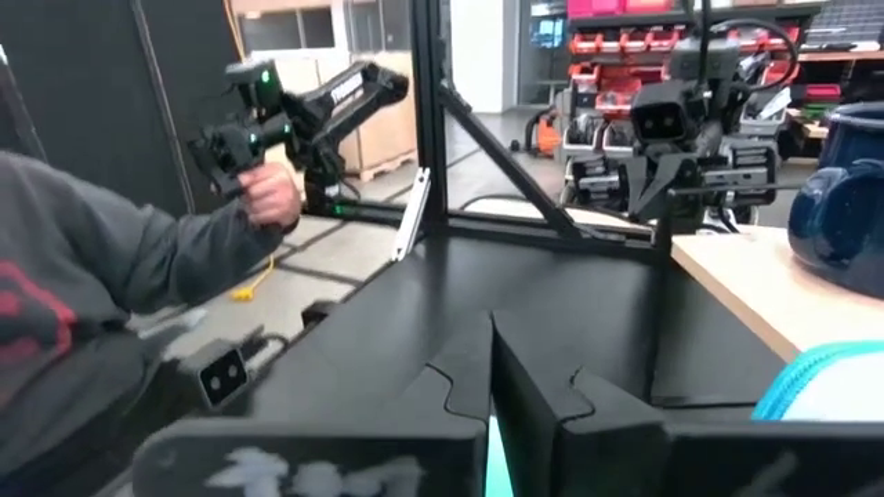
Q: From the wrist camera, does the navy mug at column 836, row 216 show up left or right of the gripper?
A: The navy mug at column 836, row 216 lies to the gripper's right.
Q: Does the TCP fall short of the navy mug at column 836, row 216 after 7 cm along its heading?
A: yes
